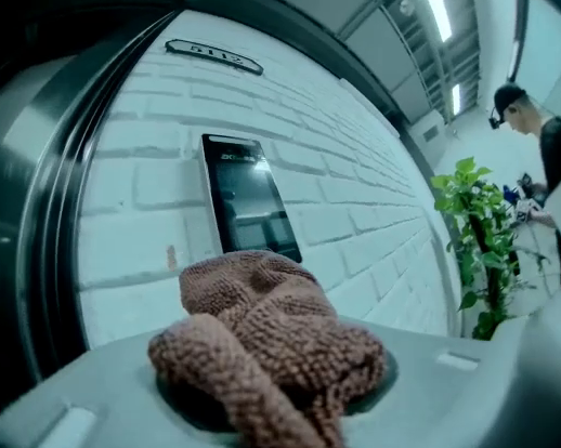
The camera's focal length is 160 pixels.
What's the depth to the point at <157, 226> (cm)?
11.7 centimetres
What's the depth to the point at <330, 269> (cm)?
20.7 centimetres
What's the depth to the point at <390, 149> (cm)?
101.1 centimetres
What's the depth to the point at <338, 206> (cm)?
27.8 centimetres
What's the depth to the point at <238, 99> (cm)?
25.7 centimetres
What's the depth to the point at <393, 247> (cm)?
36.0 centimetres
